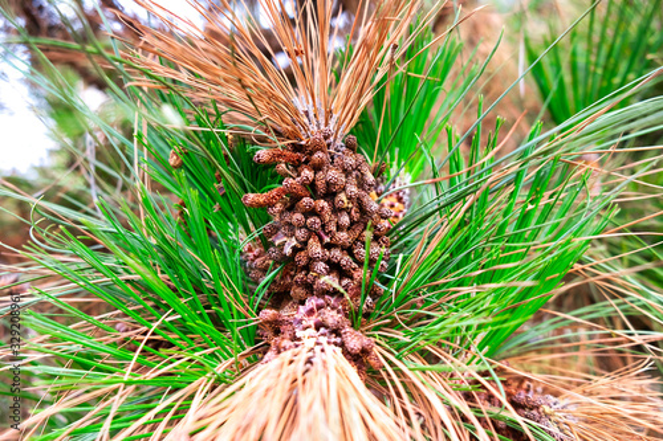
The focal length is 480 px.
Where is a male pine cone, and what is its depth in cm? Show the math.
Position in the image: (320, 248)
Edge pixels: (320, 341), (322, 131)
Apparent span = √((322 − 320)² + (341 − 131)²) = 210 px
Actual span ≈ 9.0 cm
Distance from the camera = focal length × actual span / apparent span = 480 × 9.0 / 210 = 20.6 cm
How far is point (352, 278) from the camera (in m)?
0.212
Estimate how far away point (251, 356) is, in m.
0.213
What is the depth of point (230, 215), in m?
0.228
